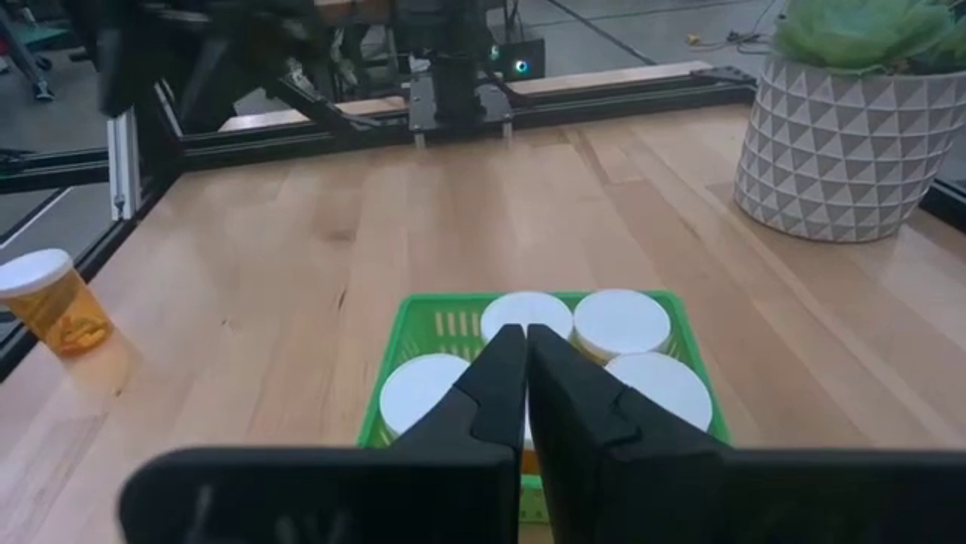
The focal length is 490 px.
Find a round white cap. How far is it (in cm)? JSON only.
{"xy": [424, 378], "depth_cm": 21.3}
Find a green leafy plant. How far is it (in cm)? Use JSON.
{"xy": [897, 37], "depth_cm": 29.8}
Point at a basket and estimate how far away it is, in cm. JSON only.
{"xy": [438, 318], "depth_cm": 28.0}
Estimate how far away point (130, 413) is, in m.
0.30
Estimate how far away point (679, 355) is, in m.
0.24
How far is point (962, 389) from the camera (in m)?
0.27
